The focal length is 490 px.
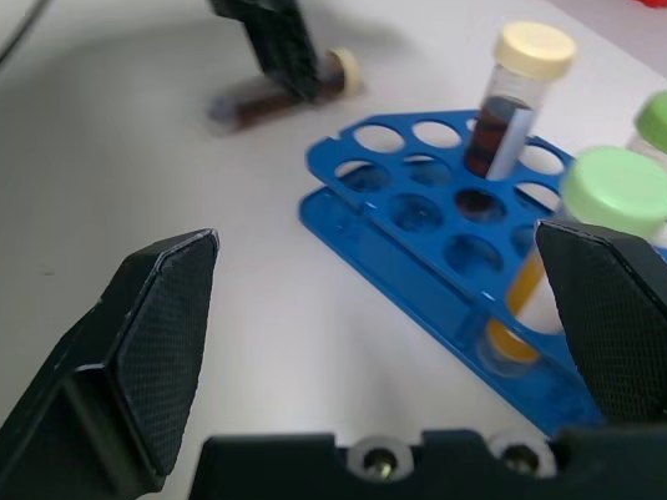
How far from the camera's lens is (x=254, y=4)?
0.288 metres

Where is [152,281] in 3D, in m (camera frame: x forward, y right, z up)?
(0.074, -0.027, -0.005)

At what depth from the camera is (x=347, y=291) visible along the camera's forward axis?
255mm

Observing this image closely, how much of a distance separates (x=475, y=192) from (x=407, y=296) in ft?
0.218

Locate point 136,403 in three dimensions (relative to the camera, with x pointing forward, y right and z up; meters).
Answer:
(0.065, -0.026, -0.020)

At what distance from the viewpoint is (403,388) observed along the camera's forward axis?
0.224m

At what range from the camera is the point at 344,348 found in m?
0.234

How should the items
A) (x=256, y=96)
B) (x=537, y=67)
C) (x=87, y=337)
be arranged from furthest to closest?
1. (x=256, y=96)
2. (x=537, y=67)
3. (x=87, y=337)

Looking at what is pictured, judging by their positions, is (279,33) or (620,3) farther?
(620,3)

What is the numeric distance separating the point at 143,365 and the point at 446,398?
181 millimetres

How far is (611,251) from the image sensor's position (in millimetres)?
78

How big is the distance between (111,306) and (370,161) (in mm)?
203

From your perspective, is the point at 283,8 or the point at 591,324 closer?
the point at 591,324

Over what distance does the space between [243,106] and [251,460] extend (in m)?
0.289

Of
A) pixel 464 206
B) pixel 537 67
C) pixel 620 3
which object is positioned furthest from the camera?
pixel 620 3

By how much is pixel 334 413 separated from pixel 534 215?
0.450 ft

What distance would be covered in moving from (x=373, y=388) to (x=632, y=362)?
16.0 cm

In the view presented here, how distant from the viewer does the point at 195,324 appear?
0.089m

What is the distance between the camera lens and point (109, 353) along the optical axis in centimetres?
6.1

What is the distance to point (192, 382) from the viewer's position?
0.086 meters

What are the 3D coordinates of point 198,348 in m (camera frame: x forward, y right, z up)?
(0.091, -0.025, -0.018)

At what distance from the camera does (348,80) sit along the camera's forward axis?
1.114ft

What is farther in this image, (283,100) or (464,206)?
(283,100)
